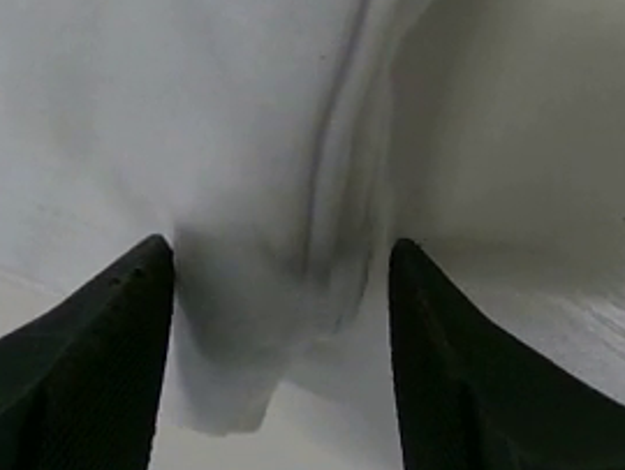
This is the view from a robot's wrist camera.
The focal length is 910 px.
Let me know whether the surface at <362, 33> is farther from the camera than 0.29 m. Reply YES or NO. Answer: NO
